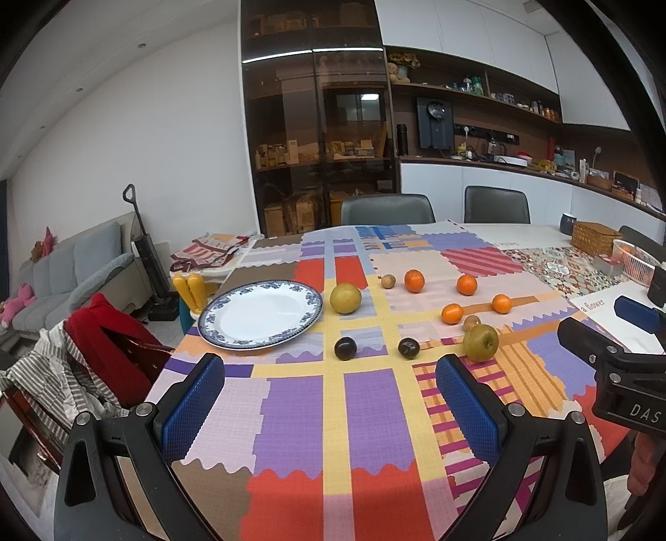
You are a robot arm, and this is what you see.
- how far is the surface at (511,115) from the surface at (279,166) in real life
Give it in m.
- ~1.91 meters
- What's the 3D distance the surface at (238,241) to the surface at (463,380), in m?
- 1.66 meters
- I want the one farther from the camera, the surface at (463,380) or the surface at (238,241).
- It would be the surface at (238,241).
